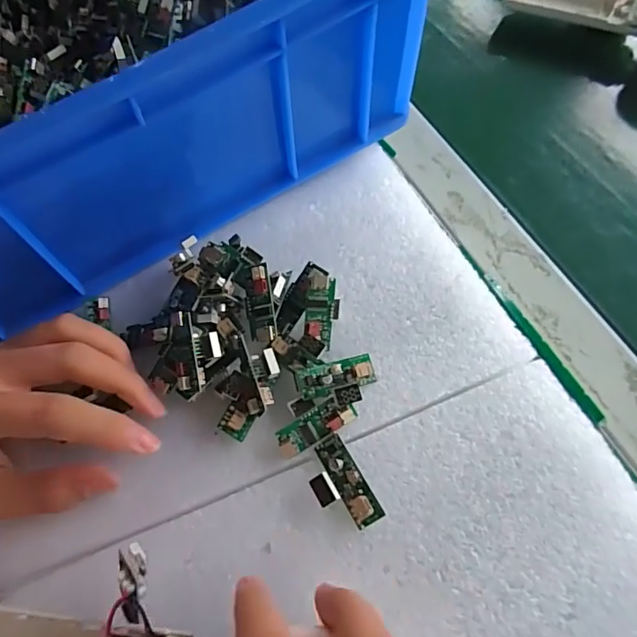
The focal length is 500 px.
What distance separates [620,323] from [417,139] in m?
0.17

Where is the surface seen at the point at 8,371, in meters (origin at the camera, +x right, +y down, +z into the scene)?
(-0.144, 0.024, 0.213)

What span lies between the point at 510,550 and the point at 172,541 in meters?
0.14

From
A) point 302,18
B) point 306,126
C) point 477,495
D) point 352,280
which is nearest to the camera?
point 302,18

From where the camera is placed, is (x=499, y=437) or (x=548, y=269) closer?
(x=499, y=437)

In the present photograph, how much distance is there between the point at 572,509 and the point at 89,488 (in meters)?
0.21

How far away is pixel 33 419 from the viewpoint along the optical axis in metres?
0.20

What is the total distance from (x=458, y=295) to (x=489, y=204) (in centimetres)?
9.7

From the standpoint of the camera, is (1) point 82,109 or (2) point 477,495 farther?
(2) point 477,495

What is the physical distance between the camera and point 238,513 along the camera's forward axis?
0.23m

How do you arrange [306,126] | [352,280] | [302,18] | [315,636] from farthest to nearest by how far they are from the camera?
[306,126] > [352,280] > [302,18] > [315,636]

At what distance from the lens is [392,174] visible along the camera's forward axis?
0.31 meters

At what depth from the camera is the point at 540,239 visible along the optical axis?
33.3 centimetres

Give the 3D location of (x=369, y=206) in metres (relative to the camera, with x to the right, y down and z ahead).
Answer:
(0.028, -0.069, 0.301)

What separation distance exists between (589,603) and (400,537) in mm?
71

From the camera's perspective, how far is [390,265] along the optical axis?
0.28 metres

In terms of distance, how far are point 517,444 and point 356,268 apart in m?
0.11

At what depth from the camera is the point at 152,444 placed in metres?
0.22

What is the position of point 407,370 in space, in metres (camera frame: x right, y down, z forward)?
(0.041, 0.023, 0.260)

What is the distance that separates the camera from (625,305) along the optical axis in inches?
12.48

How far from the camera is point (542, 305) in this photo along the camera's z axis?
311mm

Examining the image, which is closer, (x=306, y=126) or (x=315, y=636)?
(x=315, y=636)

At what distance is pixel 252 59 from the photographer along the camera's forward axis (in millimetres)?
209
